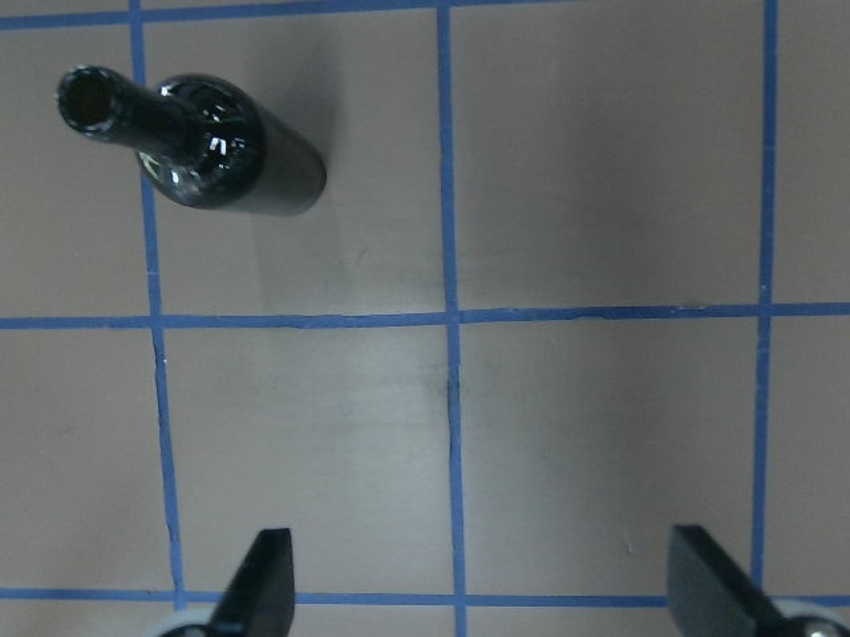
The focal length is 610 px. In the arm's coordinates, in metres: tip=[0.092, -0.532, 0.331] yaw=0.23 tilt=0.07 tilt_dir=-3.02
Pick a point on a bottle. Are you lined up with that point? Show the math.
Bottle: at (207, 146)
Spot straight below the gripper: (471, 351)
Gap right in the image ≈ -0.130 m
Gap up in the image ≈ 0.130 m
Image right, in the arm's axes = (cos(yaw), sin(yaw)) = (cos(0.23), sin(0.23)) = (0.974, 0.228)
Image up, in the arm's axes = (-sin(yaw), cos(yaw)) = (-0.228, 0.974)
Move = gap right × image right + gap up × image up = -0.130 × (0.974, 0.228) + 0.130 × (-0.228, 0.974) = (-0.156, 0.097) m
Goal = tip + move = (0.092, -0.532) + (-0.156, 0.097) = (-0.064, -0.435) m
Length of the move = √((-0.156)² + 0.097²) = 0.184 m
Lined up (within 0.02 m)? 0.184 ≥ 0.02, so no
